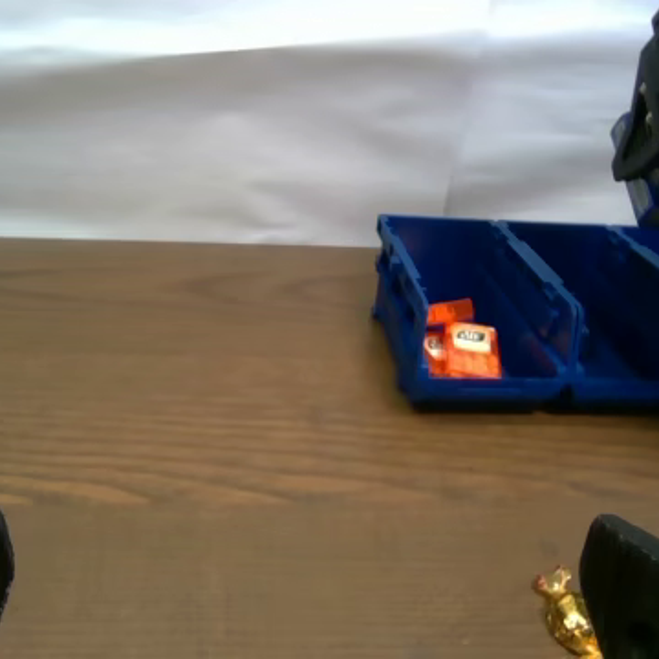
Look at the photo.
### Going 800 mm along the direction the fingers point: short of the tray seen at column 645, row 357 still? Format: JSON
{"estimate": false}

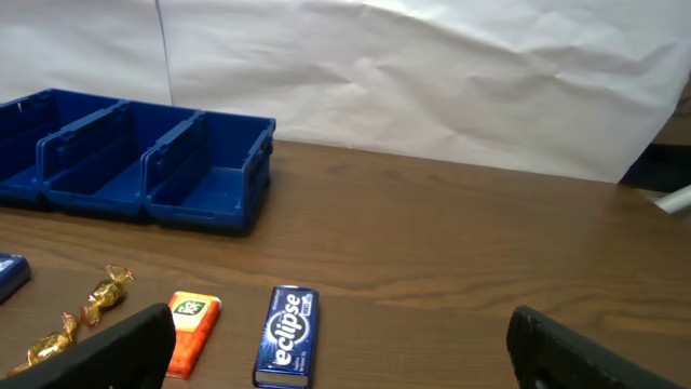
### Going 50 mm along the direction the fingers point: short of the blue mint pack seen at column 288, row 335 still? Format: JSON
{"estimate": true}

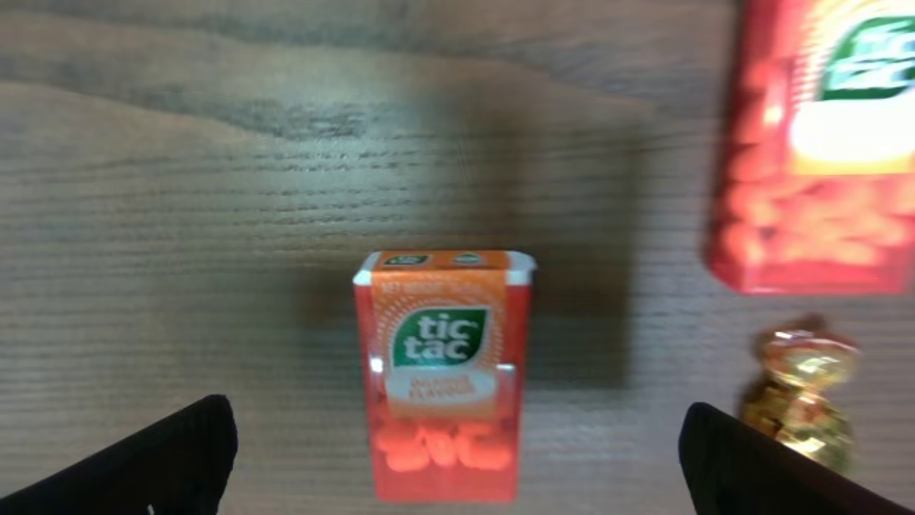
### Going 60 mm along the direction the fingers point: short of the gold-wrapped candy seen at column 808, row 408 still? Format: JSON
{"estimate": false}

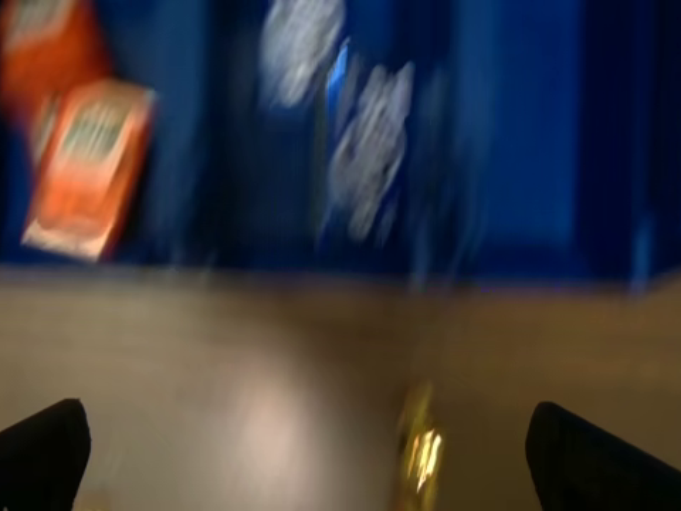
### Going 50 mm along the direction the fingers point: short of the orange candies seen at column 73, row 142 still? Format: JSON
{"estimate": true}

